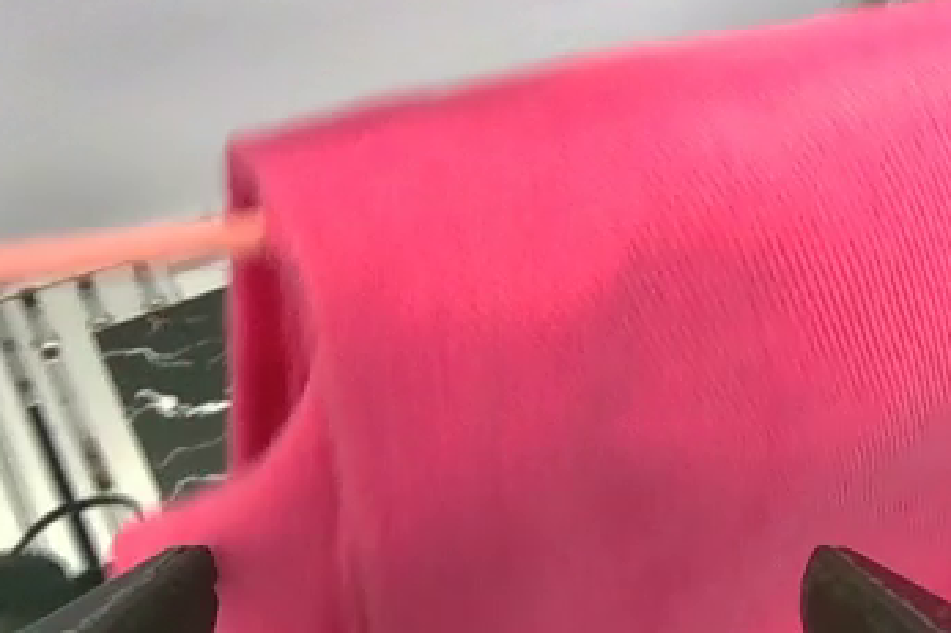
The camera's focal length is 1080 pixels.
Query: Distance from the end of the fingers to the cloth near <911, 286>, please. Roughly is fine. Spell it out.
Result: seven centimetres
